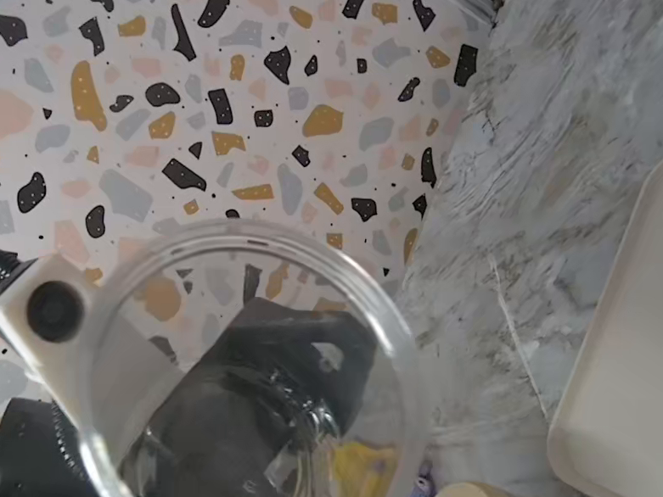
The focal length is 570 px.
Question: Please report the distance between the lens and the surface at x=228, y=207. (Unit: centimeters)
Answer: Roughly 77.6 cm.

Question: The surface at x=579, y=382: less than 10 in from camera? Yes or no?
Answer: No.

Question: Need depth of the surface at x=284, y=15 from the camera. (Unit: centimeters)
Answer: Roughly 79.9 cm.

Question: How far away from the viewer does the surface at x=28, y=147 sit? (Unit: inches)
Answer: Roughly 26.7 in.

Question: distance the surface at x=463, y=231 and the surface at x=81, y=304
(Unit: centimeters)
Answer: Roughly 57.5 cm.

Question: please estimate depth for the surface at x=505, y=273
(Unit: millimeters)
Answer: Roughly 628 mm.

